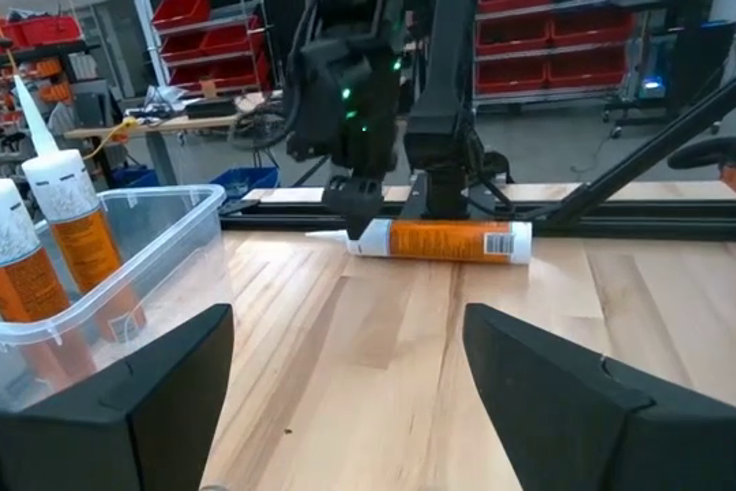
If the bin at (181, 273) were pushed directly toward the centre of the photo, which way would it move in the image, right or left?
right

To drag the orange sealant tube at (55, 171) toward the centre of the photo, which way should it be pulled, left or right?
right

